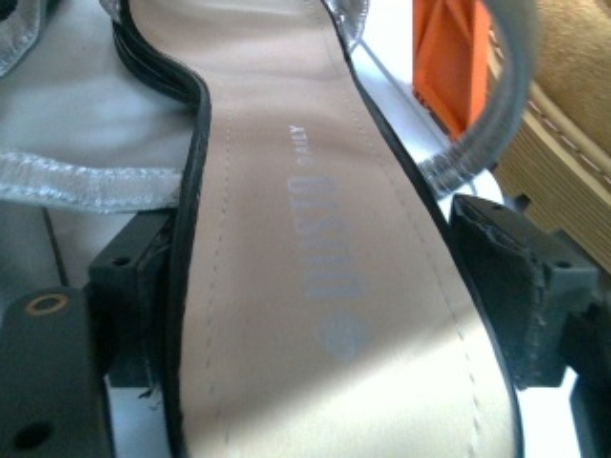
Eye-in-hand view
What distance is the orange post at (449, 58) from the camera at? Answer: 14.8 cm.
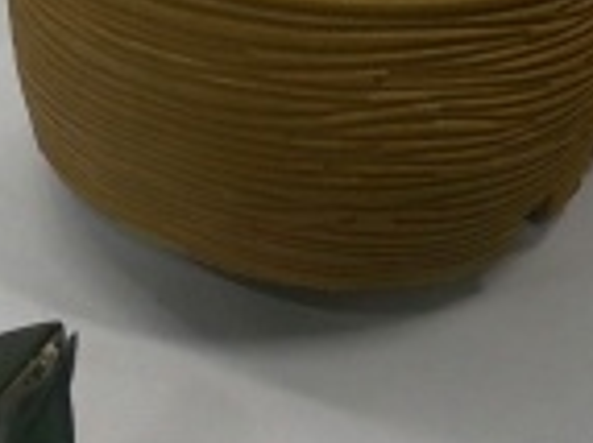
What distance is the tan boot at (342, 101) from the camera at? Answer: 9.5 cm.
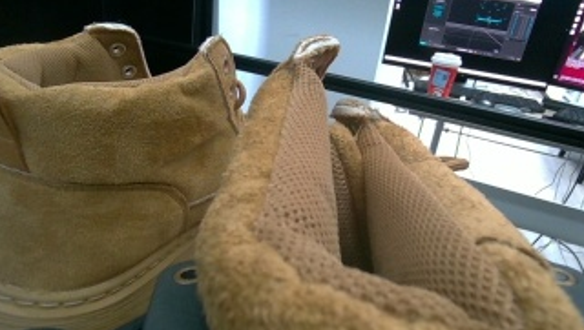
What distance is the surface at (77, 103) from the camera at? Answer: 15.1 cm.
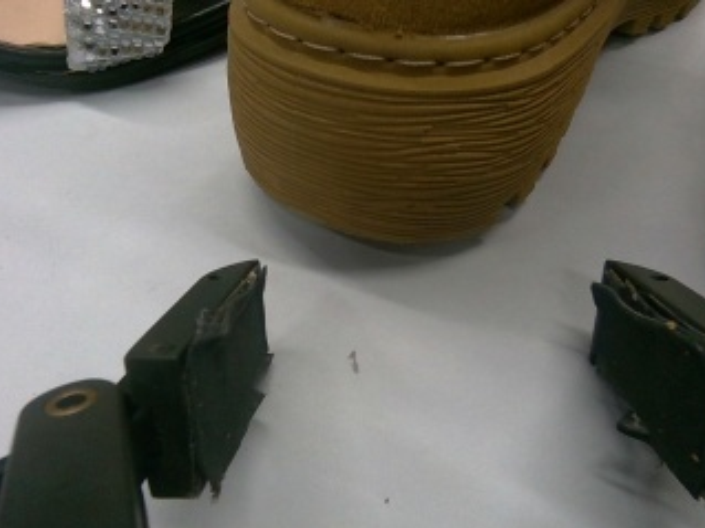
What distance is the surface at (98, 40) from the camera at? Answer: 16.2 cm.
